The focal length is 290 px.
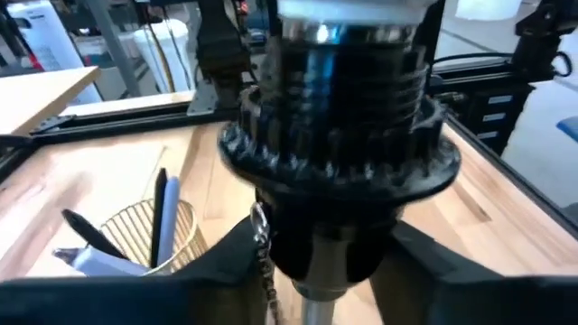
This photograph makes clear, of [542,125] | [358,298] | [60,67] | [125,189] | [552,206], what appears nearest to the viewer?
[358,298]

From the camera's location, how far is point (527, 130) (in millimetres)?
1805

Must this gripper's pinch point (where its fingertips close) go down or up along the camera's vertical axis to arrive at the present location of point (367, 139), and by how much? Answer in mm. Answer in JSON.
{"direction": "up", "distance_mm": 24}

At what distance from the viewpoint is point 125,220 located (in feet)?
0.759

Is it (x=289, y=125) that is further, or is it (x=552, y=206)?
(x=552, y=206)

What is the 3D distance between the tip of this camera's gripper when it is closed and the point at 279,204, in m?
0.043

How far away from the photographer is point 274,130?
0.064 meters

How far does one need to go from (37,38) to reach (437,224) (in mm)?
1647

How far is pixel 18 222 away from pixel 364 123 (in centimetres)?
49.5

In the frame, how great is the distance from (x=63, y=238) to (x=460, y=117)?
0.696m

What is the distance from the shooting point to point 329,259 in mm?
75

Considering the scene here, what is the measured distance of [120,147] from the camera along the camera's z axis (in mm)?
507

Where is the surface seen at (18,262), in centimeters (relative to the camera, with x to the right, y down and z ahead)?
(-30.7, 10.9, 32.6)

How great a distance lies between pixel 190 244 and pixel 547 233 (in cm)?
34.7

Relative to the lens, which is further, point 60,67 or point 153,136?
point 60,67

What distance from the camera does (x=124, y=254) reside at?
0.720 ft

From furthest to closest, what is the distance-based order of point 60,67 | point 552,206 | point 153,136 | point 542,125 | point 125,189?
point 542,125 > point 60,67 > point 153,136 > point 125,189 > point 552,206

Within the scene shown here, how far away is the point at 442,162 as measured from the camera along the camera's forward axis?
0.067 m

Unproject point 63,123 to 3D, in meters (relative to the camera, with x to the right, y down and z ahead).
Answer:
(-0.443, -0.082, 0.563)

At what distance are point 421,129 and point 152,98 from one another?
2.290ft

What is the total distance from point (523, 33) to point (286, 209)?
70.3 centimetres

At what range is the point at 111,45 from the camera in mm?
2066

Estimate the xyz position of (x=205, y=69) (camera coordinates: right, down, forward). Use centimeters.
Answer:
(-14.1, -15.6, 47.8)

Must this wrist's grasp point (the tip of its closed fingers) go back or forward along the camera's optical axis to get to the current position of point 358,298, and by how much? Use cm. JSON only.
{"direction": "forward", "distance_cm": 15.2}

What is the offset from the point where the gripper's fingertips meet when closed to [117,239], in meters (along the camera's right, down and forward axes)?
(-0.144, 0.038, 0.114)

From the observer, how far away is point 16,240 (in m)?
0.353
